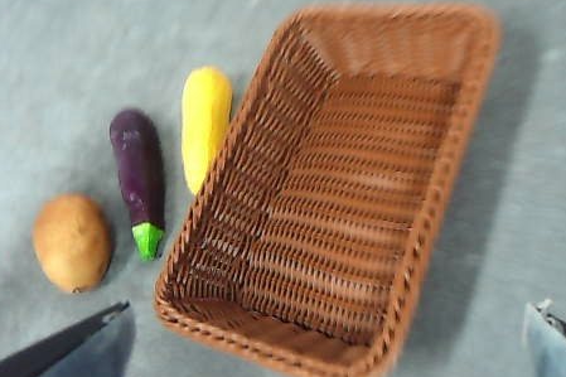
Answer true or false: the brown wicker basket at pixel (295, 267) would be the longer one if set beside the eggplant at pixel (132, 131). True.
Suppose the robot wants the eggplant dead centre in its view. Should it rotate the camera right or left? Left.
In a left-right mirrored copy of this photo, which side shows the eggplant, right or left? Right.
